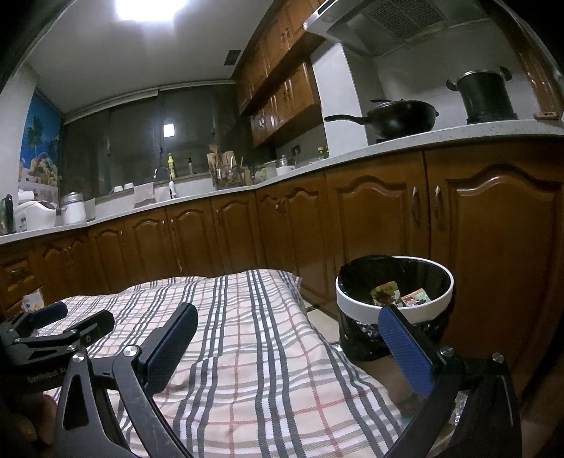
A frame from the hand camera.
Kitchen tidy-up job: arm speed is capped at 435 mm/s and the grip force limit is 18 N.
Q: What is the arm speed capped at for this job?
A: 435 mm/s
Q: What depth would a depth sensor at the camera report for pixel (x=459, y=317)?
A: Pixel (x=459, y=317) sits about 0.44 metres away.
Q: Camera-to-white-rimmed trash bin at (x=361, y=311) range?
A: Estimated at 0.27 metres.
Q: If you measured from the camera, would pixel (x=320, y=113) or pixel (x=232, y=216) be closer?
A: Pixel (x=320, y=113), it seems.
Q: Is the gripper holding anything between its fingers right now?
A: No, its fingers are open with nothing held between them.
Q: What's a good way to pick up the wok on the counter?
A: Grip its long handle and keep it level.
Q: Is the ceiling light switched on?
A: Yes, the ceiling light is glowing brightly.
